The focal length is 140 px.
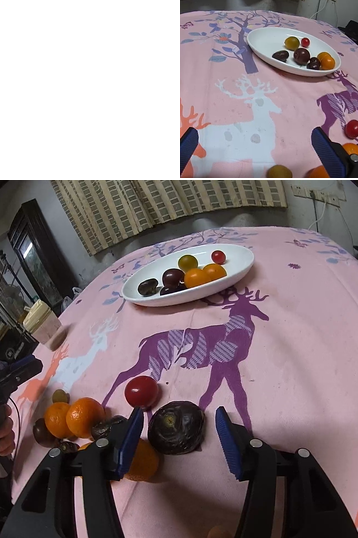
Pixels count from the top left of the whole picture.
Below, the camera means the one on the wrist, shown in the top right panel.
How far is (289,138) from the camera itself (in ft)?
0.604

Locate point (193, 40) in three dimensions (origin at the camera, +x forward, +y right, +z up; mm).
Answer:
(336, -211, 141)

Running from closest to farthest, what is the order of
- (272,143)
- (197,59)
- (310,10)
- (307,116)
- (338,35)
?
1. (272,143)
2. (307,116)
3. (197,59)
4. (338,35)
5. (310,10)

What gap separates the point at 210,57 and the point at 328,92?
27.2 centimetres

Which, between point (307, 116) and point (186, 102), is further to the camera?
point (307, 116)

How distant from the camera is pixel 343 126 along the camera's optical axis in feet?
0.706

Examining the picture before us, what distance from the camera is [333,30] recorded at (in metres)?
0.667

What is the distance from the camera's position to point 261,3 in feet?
3.199

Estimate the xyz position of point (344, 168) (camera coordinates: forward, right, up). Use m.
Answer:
(0.062, 0.045, -0.045)

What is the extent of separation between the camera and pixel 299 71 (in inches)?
10.19

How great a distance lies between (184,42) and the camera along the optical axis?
31.9 centimetres

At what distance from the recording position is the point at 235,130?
7.02 inches

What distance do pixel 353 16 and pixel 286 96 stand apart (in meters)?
1.567

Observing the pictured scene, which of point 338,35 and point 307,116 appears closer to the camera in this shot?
point 307,116

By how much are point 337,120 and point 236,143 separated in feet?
0.577

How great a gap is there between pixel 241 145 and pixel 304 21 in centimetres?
70.9

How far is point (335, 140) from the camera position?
192mm
